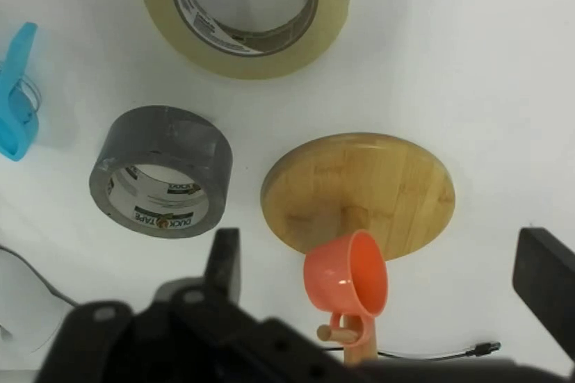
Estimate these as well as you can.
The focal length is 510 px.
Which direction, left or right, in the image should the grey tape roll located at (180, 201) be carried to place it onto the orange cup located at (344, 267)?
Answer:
Right
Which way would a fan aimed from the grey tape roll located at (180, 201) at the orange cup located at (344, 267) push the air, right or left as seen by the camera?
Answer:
Right
